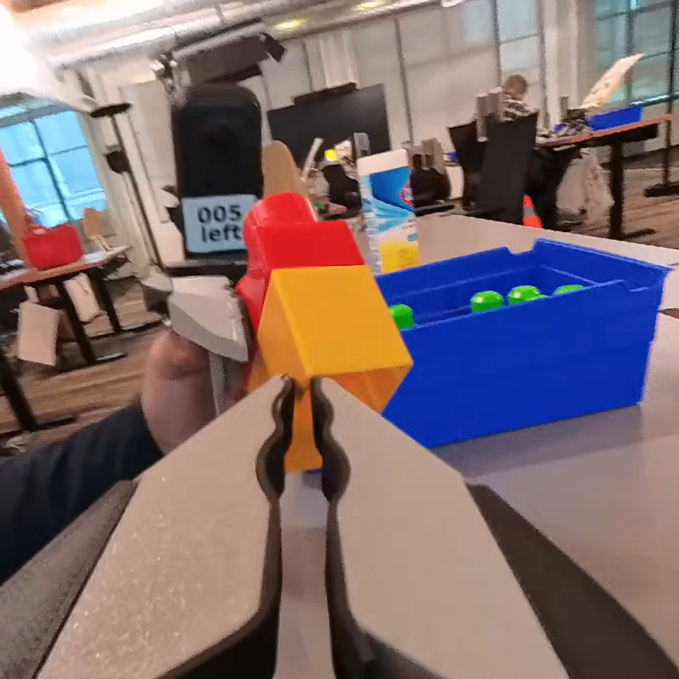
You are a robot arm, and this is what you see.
### Of the two, the spot at (160, 495) and the spot at (663, 419), which one is farther back?
The spot at (663, 419)

### The spot at (5, 382) vs the spot at (3, 475), which is nearer the lens?
The spot at (3, 475)

### Please give distance of the spot at (46, 473) from the spot at (469, 465). Report lengths in cm.
30.1 centimeters

### Going by depth from the camera, is the spot at (599, 124) the nearer one relative to the spot at (469, 465)?
No

### How far away does the spot at (46, 473) sit from the point where this was shot? Report lengths in cm.
36.3 centimeters

### Now find how far the spot at (599, 124) is from the spot at (3, 475). Report lengths in cm.
498.3 centimeters

